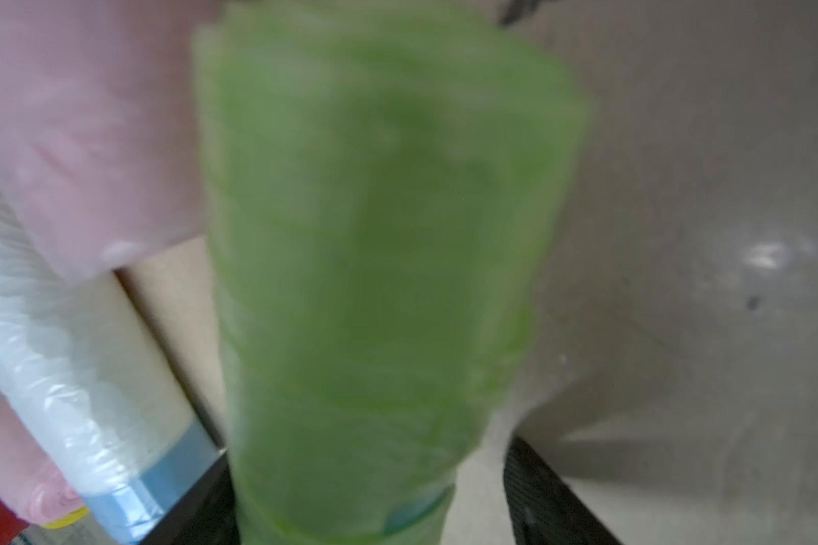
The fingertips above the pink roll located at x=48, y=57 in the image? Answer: No.
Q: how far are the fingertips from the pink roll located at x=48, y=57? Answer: Approximately 4.1 inches.
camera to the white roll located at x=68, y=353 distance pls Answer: Approximately 4.4 inches.
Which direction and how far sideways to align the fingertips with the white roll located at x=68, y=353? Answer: Left: 3.9 inches.
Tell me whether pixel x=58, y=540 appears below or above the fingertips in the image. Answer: Below.
